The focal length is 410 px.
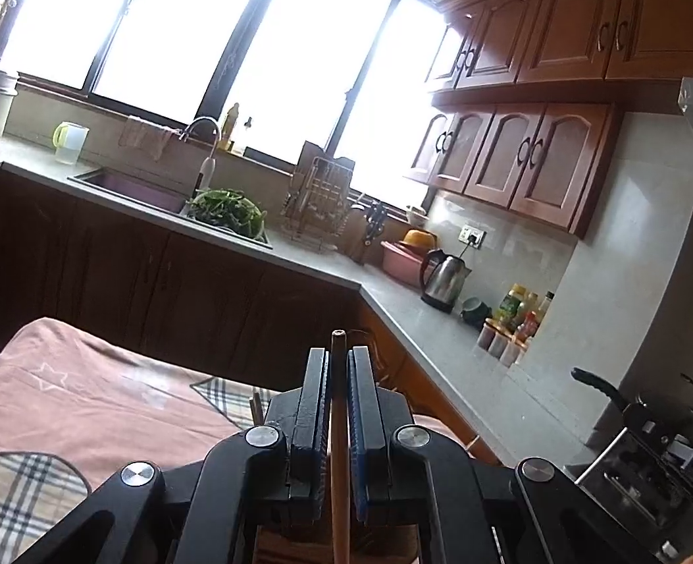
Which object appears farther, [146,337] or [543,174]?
[146,337]

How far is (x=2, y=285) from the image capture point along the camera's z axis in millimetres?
1109

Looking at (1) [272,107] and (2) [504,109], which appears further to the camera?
(1) [272,107]

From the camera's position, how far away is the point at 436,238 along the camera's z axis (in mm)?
2156

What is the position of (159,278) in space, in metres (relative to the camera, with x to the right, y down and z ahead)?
(-0.646, -0.006, 1.306)

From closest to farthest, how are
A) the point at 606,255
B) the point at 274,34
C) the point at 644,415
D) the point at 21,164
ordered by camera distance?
the point at 644,415 → the point at 606,255 → the point at 21,164 → the point at 274,34

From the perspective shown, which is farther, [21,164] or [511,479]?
[21,164]

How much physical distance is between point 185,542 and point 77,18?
2386mm

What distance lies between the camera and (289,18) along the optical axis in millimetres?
1788

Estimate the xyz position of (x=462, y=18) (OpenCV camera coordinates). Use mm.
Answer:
(589, -1289, 1651)

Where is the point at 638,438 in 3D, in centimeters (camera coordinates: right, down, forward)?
(19.4, 10.7, 20.4)

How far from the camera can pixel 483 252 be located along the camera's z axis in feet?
5.846

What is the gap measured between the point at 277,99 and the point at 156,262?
3.668 ft

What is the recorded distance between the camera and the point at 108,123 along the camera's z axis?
152.4cm

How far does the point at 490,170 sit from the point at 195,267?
1.136 m

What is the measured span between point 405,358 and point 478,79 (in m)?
1.118

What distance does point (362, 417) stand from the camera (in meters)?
0.090

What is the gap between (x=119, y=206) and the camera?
117.5 centimetres

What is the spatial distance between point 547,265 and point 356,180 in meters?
1.143

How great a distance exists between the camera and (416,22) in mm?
1965

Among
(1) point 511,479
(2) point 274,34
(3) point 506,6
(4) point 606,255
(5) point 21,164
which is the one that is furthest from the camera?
(2) point 274,34

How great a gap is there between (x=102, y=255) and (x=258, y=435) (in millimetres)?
1403

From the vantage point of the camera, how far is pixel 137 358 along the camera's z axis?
1.936ft
